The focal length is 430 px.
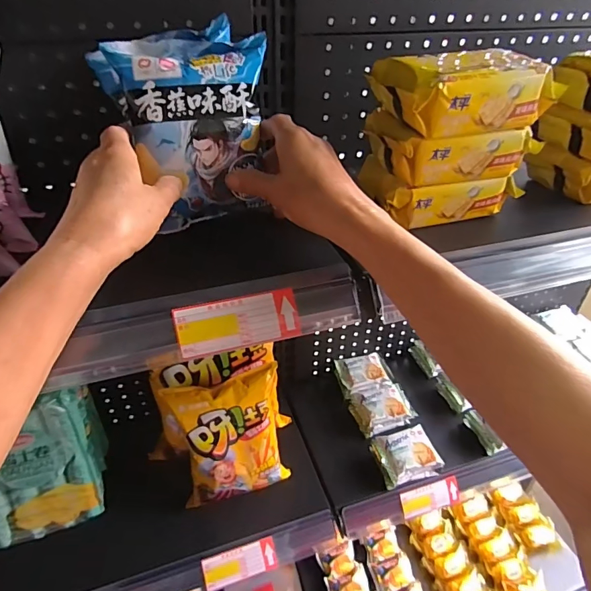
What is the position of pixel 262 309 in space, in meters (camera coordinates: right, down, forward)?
(-0.026, 0.011, 0.334)

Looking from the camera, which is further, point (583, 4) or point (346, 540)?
point (346, 540)

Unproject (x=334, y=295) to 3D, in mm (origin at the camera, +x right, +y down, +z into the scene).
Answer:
(32, 0, 358)

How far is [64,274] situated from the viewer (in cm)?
25.2

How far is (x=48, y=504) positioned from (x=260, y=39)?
0.589m

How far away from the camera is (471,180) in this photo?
39.6 centimetres

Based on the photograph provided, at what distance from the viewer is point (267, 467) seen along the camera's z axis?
58.0 centimetres

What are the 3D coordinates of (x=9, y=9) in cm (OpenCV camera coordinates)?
(-25.3, -25.3, 37.7)

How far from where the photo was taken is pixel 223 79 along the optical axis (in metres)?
0.366

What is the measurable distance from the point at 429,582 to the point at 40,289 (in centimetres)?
111.2

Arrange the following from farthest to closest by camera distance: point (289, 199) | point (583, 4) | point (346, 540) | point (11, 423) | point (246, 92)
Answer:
1. point (346, 540)
2. point (583, 4)
3. point (246, 92)
4. point (289, 199)
5. point (11, 423)

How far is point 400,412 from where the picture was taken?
680 millimetres

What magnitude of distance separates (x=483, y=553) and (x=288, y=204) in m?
1.078

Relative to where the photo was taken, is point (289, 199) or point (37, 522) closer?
point (289, 199)

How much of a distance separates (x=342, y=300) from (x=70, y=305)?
0.659 feet

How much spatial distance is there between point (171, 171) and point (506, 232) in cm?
35.1

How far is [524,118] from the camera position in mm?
366

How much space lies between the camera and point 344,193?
0.318 m

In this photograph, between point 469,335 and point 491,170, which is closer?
point 469,335

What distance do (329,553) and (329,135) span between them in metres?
0.959

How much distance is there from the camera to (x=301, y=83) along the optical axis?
0.493 m

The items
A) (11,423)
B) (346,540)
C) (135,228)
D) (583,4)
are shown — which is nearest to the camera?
(11,423)

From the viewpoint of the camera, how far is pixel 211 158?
38.1 centimetres
